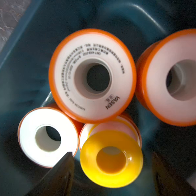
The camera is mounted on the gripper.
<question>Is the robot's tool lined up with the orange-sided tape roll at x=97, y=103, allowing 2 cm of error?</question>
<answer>no</answer>
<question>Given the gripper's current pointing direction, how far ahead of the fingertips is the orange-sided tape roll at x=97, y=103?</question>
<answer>around 17 mm</answer>
